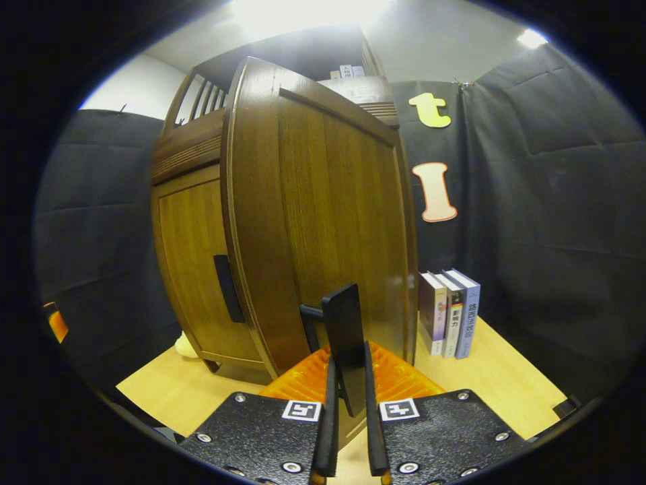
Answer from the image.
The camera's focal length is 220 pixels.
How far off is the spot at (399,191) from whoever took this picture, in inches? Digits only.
12.7

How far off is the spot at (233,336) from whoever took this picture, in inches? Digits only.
16.8

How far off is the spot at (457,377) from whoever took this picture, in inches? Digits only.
14.3

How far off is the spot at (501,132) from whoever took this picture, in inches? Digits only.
23.1

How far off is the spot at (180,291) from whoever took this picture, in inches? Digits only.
16.9

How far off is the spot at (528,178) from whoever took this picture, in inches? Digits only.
19.5

